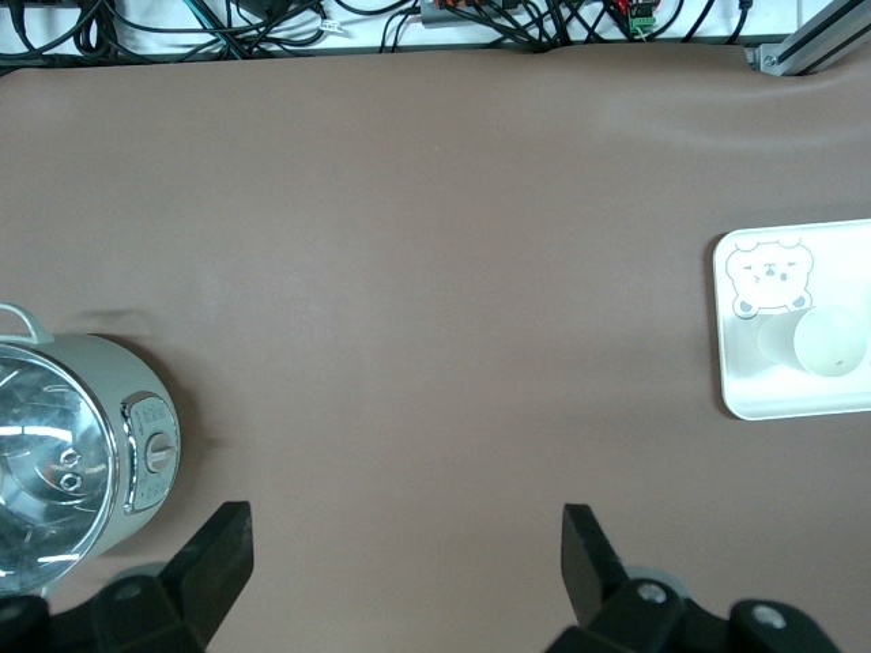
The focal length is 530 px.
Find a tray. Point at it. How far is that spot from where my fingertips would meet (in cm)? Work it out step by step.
Where the fingertips would meet: at (406, 531), depth ≈ 16.4 cm
Tray: at (779, 275), depth ≈ 61.0 cm
Forward = object depth − fingertip depth = 61.0 − 16.4 = 44.6 cm
Right of the fingertips ≈ 40.6 cm
Down from the fingertips ≈ -12.9 cm
Straight-line distance = √(forward² + right² + down²) = √(44.6² + 40.6² + (-12.9)²) = 61.7 cm
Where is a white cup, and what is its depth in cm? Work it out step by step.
Position in the image: (821, 340)
Opposite edges: (812, 308), (812, 373)
Size in pixels = 373 − 308 = 65 px
Physical size ≈ 6.5 cm
Distance = focal length × physical size ÷ size in pixels = 530 × 6.5 ÷ 65 = 53.0 cm
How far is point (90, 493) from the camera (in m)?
0.54
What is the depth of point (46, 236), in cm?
62.1
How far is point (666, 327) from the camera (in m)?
0.62
